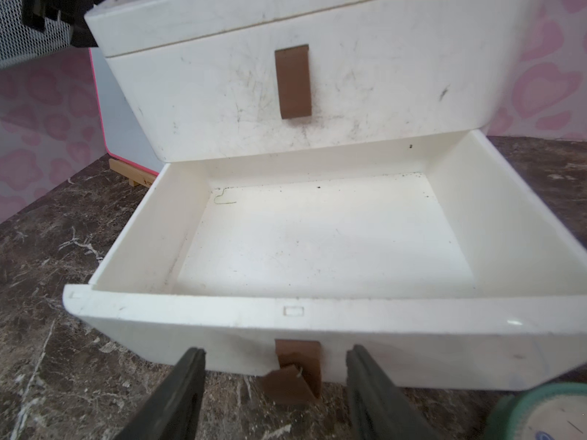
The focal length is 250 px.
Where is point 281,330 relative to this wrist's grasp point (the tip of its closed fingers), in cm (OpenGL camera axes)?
(0.3, 0.6, -1.3)

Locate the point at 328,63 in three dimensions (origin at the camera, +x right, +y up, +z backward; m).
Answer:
(0.021, 0.089, -0.153)

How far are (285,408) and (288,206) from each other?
0.544 ft

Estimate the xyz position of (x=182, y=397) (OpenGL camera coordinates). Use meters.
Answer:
(-0.033, -0.049, -0.070)

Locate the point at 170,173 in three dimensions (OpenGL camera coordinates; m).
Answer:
(-0.107, 0.037, -0.203)

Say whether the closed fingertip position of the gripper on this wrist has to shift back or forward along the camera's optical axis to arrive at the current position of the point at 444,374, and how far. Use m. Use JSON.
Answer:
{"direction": "forward", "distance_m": 0.038}

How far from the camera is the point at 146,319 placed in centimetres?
11.4

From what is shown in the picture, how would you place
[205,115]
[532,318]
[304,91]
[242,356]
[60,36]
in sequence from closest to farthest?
[532,318] → [242,356] → [304,91] → [205,115] → [60,36]

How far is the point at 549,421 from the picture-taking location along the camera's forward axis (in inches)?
6.64

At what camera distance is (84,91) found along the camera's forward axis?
0.581 m

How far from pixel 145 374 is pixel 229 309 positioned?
0.201 metres

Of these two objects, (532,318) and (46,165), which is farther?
(46,165)

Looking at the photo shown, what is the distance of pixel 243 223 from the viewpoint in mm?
241

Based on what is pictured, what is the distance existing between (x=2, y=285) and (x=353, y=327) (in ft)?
1.729

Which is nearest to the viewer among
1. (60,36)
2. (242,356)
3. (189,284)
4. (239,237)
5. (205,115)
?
(242,356)

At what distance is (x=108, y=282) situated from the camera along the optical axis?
0.456 ft

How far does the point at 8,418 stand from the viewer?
0.710ft

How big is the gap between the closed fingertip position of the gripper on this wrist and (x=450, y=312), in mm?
72

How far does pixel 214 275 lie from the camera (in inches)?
8.03

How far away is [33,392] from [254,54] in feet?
1.213

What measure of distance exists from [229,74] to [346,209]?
0.472 ft

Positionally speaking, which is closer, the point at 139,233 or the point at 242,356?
the point at 242,356

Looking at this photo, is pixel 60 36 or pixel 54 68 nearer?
pixel 60 36

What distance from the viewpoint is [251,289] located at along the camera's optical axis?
0.632 ft

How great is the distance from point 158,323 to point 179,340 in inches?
0.83

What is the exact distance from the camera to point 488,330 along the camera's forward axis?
0.323 ft

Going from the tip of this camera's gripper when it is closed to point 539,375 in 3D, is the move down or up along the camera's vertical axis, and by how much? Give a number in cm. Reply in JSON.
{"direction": "down", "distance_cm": 1.8}
